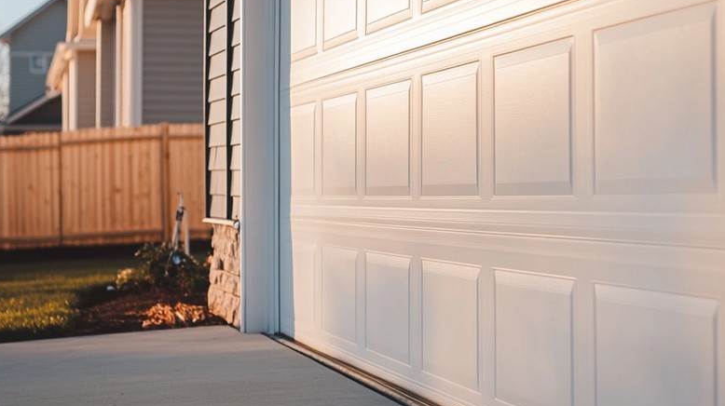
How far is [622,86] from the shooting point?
3.33m

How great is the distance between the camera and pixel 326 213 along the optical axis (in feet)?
20.1

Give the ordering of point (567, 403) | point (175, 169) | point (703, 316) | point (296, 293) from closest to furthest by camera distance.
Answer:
1. point (703, 316)
2. point (567, 403)
3. point (296, 293)
4. point (175, 169)

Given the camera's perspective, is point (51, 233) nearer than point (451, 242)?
No

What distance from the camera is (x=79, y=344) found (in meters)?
6.83

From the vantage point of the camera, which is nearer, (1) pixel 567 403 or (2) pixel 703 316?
(2) pixel 703 316

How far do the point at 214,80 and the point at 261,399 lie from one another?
11.9 feet

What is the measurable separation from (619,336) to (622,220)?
368 millimetres

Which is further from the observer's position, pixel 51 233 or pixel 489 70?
pixel 51 233

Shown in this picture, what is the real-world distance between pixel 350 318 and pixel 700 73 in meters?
3.14

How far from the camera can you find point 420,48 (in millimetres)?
4797

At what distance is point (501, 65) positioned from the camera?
160 inches

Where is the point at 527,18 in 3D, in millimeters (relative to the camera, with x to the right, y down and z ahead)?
(608, -682, 3877)

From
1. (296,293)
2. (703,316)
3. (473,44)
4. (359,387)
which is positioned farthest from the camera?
(296,293)

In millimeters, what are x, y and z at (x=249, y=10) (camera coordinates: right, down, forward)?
(-766, -1302, 7025)

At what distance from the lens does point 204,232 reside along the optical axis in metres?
14.5

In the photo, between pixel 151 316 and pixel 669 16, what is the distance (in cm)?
559

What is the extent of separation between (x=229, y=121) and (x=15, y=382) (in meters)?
2.71

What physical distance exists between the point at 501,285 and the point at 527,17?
1.03 meters

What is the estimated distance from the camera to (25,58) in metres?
38.0

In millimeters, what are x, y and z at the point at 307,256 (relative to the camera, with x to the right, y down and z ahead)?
(-347, 334, 6504)

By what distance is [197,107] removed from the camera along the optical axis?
15882 mm

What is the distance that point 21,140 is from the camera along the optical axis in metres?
14.9
